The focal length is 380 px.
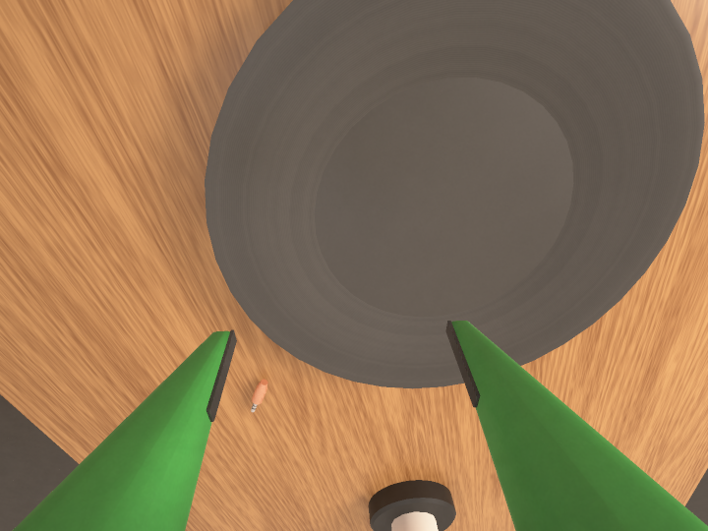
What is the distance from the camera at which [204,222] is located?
21.6 cm

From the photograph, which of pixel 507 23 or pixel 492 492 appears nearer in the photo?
pixel 507 23

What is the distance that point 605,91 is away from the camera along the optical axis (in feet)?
0.594

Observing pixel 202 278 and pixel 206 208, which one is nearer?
pixel 206 208

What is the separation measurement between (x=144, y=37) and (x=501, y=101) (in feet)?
0.544

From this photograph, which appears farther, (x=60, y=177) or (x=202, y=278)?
(x=202, y=278)

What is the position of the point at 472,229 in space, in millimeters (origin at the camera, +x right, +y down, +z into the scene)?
(70, -21, 225)

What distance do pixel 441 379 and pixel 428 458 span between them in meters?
0.138

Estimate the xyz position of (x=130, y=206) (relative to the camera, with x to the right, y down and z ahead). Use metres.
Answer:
(-0.122, -0.032, 0.208)

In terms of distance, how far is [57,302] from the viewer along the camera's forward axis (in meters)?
0.239

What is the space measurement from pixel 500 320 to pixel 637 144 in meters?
0.127

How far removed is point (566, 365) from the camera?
11.97 inches

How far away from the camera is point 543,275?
0.245 metres

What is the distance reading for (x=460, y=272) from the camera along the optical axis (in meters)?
0.242

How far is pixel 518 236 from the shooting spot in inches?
9.06

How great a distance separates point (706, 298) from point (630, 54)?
20.4 centimetres

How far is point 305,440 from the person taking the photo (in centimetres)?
33.6

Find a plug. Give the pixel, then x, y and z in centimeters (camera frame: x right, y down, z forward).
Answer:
[259, 394], at (-7.1, 9.7, 28.7)

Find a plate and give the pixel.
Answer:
(449, 174)
